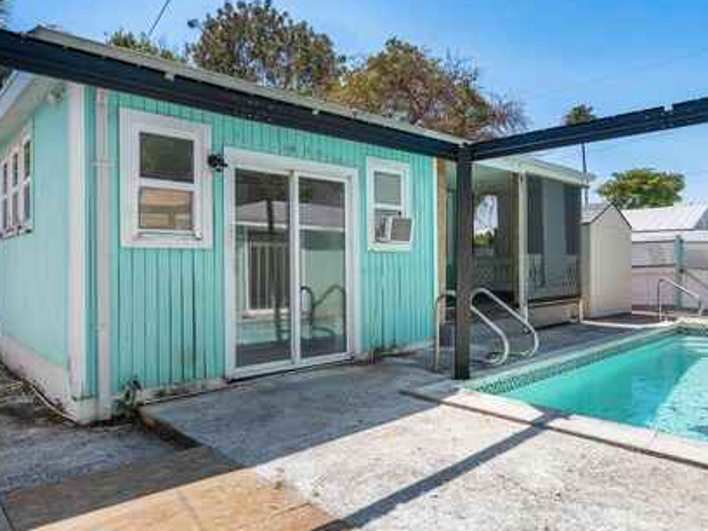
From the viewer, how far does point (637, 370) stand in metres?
7.47

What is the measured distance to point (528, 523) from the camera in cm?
229

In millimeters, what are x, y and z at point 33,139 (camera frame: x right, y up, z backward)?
(-3079, 1211, -4803)

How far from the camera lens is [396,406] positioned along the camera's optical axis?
4.13 m

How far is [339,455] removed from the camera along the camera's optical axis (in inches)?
122

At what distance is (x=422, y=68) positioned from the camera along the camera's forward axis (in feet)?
51.5

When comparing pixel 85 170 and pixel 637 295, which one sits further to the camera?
pixel 637 295

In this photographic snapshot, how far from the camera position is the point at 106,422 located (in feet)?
12.7

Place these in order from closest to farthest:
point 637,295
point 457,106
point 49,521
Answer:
point 49,521, point 637,295, point 457,106

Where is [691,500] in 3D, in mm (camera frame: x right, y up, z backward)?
(1625, -1132, -2510)

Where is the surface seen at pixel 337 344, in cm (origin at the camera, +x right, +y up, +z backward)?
(-19, -89, -579)

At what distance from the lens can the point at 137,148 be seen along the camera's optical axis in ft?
13.4

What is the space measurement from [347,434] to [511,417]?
1233 millimetres

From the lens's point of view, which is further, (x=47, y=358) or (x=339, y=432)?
(x=47, y=358)

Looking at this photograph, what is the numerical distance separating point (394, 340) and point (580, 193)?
5.81 metres

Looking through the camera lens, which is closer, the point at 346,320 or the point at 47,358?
the point at 47,358

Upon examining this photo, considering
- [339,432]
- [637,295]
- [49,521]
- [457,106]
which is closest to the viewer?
[49,521]

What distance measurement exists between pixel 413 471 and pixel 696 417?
14.0ft

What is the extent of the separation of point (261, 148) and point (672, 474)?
4.06m

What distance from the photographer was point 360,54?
57.5ft

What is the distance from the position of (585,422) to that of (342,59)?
17619mm

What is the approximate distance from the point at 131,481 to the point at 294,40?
18.1 m

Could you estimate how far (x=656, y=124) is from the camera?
3.79 meters
